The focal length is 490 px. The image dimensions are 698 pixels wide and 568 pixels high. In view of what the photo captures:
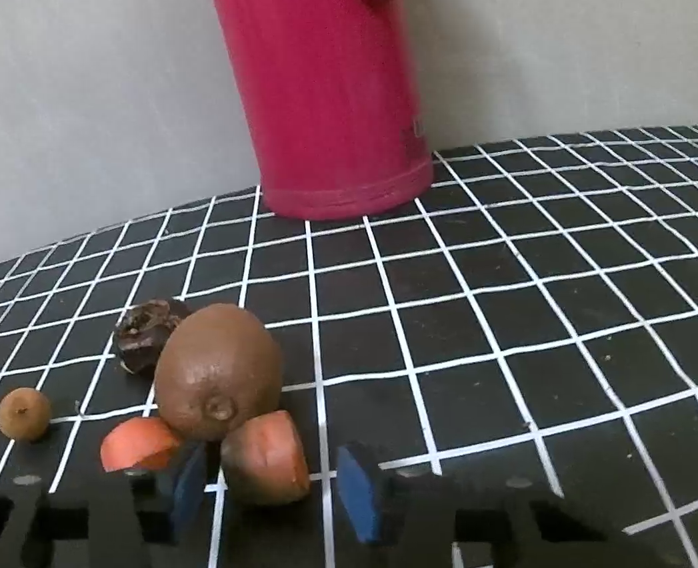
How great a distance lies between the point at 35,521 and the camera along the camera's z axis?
0.064 metres

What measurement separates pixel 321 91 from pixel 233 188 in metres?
0.172

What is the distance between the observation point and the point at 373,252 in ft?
0.970

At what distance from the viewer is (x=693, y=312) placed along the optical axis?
20.6 centimetres

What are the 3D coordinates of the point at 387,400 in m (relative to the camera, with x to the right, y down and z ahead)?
(0.016, 0.046, 0.194)

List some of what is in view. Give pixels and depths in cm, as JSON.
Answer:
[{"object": "carrot stub", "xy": [267, 460], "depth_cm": 14.2}, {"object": "checked counter", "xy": [549, 348], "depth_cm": 20.5}]

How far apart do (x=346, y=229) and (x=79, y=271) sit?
209mm

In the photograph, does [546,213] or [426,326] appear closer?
[426,326]

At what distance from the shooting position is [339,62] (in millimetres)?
287

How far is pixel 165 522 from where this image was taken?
0.276 ft

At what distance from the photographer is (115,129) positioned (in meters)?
0.401

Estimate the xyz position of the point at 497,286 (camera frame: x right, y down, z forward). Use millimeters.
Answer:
(77, 0, 249)

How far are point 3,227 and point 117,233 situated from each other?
0.533 ft

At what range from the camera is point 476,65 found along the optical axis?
1.351ft

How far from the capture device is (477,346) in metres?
0.213

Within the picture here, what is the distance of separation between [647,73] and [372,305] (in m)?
0.426

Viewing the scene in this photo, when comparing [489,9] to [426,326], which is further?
[489,9]

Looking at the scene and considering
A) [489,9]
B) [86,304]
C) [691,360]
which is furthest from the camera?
[489,9]
